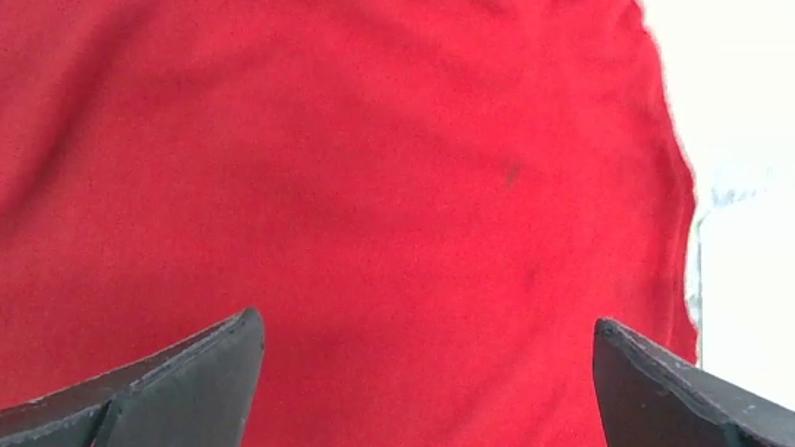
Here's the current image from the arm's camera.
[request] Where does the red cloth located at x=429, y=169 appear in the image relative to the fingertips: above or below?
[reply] The red cloth located at x=429, y=169 appears above the fingertips in the image.
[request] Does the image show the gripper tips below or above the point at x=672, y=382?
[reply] The gripper tips appear above the point at x=672, y=382 in the image.
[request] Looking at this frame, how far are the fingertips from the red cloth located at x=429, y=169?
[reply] Close to 9.9 in.
